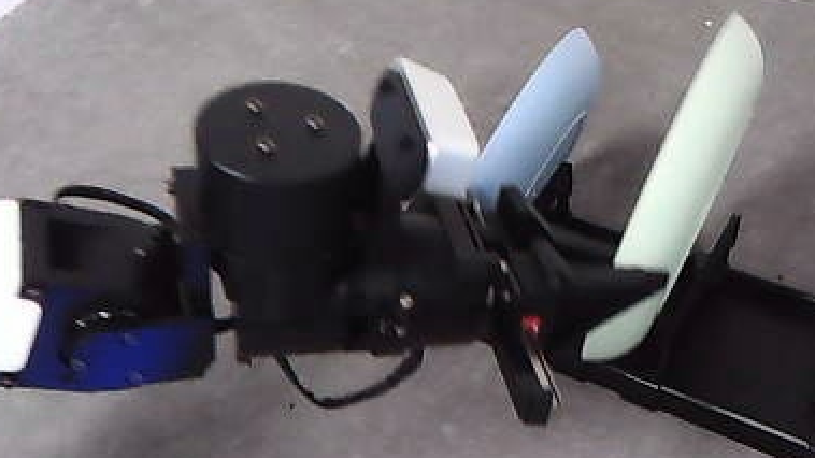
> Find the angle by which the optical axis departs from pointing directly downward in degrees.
42°
